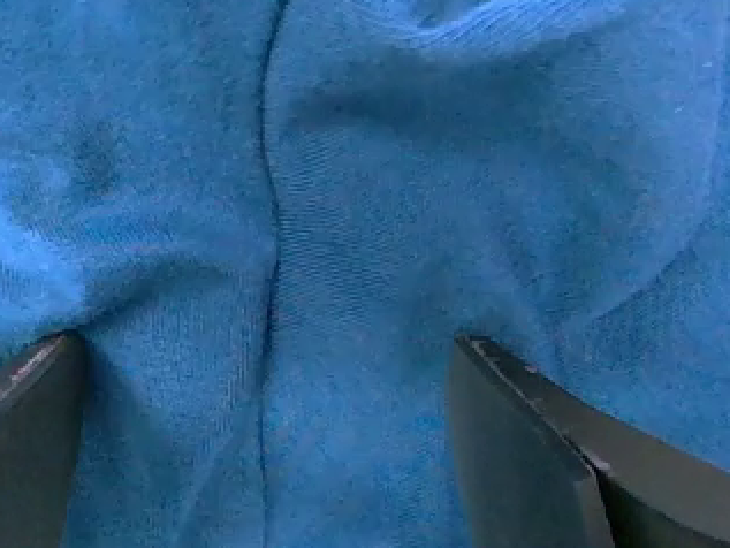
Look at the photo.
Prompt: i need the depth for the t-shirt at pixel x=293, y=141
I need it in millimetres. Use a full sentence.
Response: Relative to the camera, the t-shirt at pixel x=293, y=141 sits at a depth of 123 mm.

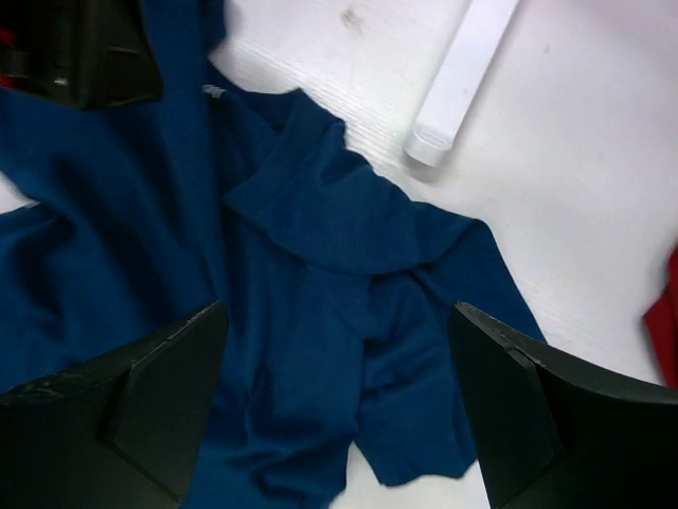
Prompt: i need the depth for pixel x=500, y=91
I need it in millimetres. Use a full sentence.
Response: Relative to the camera, pixel x=500, y=91 sits at a depth of 295 mm.

